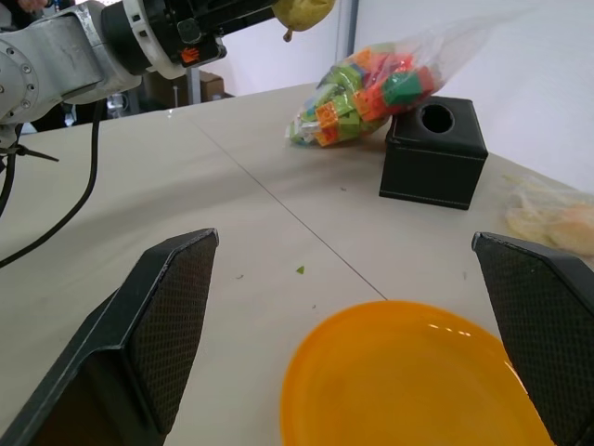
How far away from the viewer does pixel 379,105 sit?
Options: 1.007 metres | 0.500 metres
0.500 metres
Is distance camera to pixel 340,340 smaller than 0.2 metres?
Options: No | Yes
No
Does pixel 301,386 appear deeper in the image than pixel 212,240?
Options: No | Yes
Yes
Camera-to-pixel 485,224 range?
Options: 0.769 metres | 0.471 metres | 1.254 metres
0.471 metres
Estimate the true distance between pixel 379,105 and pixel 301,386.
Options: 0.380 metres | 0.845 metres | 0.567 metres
0.380 metres
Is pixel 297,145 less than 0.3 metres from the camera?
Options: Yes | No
No
